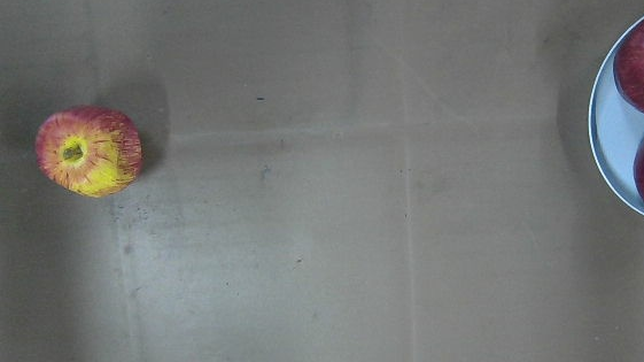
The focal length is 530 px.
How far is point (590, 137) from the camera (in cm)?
42.7
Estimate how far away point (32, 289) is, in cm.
46.6
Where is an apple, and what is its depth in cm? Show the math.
Pixel: (87, 145)
Endpoints: (88, 106), (88, 195)
Size in the image = 195 - 106 = 89 px
Actual size ≈ 6.6 cm
Distance = focal length · actual size / size in the image = 530 · 6.6 / 89 = 39.3 cm
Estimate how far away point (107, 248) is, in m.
0.462
